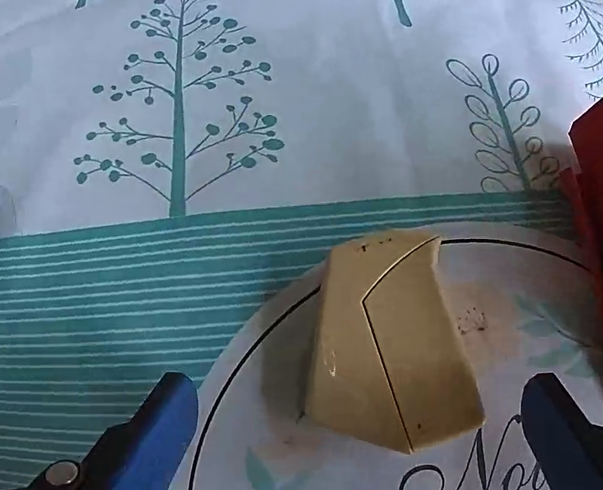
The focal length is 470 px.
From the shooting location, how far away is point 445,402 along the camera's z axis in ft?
0.357

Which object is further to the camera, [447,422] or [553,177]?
[553,177]

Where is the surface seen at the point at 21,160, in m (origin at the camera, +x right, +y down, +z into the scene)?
(-0.119, -0.036, 0.168)

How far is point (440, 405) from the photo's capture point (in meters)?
0.109

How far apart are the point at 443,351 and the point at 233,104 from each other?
0.118 m

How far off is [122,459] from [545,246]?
5.73 inches

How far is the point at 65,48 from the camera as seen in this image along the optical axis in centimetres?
18.9

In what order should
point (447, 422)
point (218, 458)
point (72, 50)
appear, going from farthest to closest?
1. point (72, 50)
2. point (218, 458)
3. point (447, 422)

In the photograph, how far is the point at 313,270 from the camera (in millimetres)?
148

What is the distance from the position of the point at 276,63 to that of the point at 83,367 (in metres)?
0.134

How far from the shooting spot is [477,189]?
0.512 feet

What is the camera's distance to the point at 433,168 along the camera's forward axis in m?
0.159

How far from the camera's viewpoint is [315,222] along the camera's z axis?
153mm

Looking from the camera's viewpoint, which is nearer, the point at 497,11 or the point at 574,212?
the point at 574,212

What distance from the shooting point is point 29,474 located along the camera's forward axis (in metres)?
0.126

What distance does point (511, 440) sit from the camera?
12.6 centimetres

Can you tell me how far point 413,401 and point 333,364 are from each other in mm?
22

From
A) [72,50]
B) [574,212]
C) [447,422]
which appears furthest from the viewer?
[72,50]

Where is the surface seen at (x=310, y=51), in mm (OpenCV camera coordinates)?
(2, -80, 180)

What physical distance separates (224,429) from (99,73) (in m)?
0.154

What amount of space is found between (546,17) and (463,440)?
20.1cm

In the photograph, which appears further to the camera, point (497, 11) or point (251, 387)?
point (497, 11)

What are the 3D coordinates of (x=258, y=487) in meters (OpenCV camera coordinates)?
(-0.014, 0.071, 0.125)
